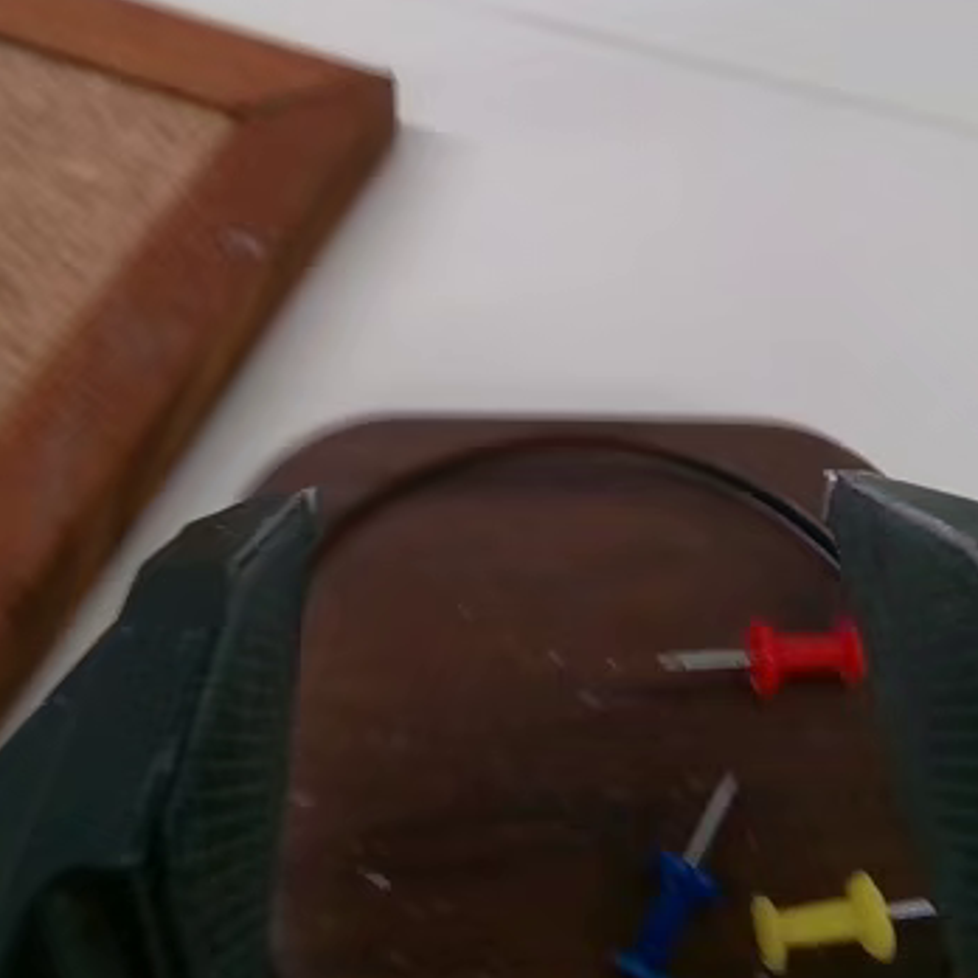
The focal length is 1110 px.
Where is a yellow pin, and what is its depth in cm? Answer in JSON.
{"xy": [824, 928], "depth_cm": 12.0}
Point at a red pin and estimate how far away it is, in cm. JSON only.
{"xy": [796, 650], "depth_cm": 13.5}
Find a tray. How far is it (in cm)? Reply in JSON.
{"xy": [538, 855], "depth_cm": 12.5}
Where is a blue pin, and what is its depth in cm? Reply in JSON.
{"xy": [664, 934], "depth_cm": 12.1}
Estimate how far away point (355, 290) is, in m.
0.19
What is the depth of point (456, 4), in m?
0.23
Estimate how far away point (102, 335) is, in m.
0.16
